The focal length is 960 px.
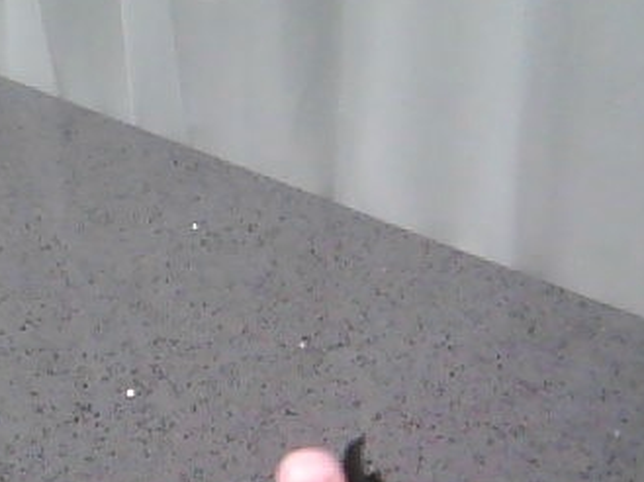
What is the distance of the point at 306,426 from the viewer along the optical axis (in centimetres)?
46.6

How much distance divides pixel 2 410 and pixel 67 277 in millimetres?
118

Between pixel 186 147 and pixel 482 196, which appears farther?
pixel 186 147

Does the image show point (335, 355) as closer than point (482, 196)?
Yes

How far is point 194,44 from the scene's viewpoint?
2.177 ft

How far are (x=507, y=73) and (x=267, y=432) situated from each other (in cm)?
24.0

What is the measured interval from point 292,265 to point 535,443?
0.19 meters

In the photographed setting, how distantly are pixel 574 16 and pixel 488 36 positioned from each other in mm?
56

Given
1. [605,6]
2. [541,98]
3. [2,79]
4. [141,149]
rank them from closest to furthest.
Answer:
[605,6] → [541,98] → [141,149] → [2,79]

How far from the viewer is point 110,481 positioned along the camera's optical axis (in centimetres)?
42.8

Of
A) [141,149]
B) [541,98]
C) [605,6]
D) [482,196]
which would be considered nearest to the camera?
[605,6]

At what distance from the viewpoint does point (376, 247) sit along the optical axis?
609mm

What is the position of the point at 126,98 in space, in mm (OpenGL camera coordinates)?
(-150, 108, -740)

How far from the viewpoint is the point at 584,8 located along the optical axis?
49.8 cm

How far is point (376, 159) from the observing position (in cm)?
62.8

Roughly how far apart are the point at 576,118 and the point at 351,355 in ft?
0.57

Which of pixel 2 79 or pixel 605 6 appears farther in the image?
pixel 2 79

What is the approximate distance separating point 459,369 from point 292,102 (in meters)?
0.23

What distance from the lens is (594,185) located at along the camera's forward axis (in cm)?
54.0

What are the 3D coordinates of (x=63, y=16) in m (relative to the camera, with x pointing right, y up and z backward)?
(-0.198, 0.171, -0.743)

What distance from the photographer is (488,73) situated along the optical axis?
555 millimetres

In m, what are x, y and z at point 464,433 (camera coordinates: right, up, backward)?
(0.069, -0.093, -0.466)

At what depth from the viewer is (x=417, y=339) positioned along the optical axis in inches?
20.81
